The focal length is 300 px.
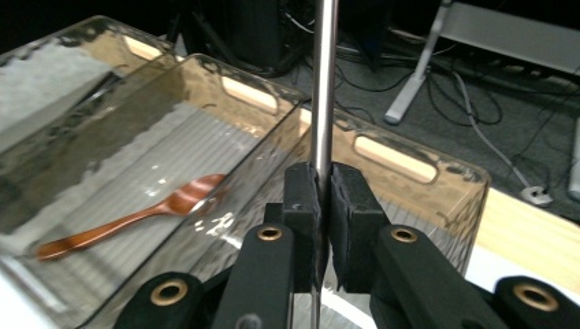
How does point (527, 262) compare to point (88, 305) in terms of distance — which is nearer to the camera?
point (88, 305)

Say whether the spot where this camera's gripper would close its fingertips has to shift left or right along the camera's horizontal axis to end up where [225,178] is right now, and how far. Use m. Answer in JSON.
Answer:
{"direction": "left", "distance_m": 0.060}

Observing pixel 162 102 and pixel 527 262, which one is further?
pixel 162 102

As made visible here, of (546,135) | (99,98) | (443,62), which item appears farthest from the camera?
(443,62)

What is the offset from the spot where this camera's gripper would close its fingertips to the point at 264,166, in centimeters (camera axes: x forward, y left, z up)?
(16.5, 3.2, 0.7)

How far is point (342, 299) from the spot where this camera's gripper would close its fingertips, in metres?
0.18

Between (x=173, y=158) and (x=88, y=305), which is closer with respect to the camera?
(x=88, y=305)

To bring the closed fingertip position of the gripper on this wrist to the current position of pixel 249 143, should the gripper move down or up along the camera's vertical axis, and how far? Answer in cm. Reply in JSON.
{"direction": "up", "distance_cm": 3.5}

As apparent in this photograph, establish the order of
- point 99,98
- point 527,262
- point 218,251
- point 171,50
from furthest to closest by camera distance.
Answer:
1. point 171,50
2. point 99,98
3. point 527,262
4. point 218,251

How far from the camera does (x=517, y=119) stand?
132.1cm

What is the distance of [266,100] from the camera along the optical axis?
337 millimetres

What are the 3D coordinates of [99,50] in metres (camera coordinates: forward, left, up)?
(0.431, 0.278, 0.169)

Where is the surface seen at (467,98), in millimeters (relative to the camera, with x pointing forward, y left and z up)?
(1414, -855, 323)

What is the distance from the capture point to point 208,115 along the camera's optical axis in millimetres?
390

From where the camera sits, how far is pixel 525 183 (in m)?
1.11

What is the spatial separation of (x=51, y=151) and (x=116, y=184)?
0.218 ft

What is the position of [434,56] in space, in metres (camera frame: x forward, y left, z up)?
(1.622, -0.799, 0.596)

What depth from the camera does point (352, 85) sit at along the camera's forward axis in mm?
1502

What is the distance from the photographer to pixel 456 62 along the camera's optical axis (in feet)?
5.22

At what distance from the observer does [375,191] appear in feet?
1.04

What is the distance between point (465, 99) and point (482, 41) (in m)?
0.27

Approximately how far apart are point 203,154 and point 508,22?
141.1 centimetres

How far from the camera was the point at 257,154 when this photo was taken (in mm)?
262

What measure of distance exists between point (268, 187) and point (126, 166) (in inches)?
7.49

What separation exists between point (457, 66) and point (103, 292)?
1.80m

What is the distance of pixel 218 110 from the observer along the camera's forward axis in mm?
389

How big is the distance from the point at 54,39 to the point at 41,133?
189 mm
